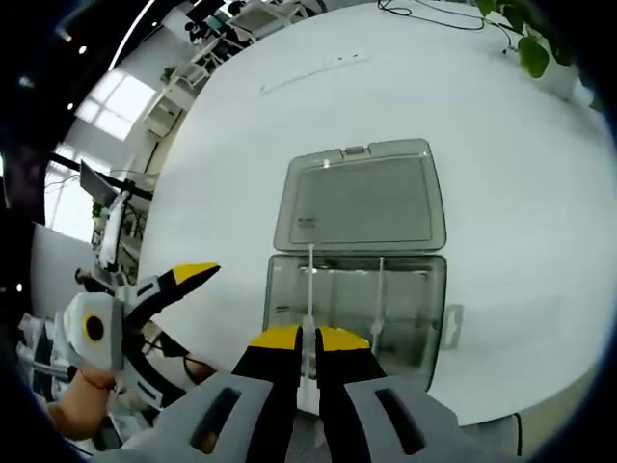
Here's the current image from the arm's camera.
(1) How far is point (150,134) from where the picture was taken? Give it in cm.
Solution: Estimated at 318.9 cm.
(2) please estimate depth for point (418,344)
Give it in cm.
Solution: It's about 15.3 cm away.
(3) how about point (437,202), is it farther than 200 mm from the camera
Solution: no
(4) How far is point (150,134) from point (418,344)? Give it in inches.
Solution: Close to 212.4 in.
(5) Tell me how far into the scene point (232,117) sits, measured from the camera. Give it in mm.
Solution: I'd say 414 mm.
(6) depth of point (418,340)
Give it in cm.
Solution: Depth: 15.4 cm.
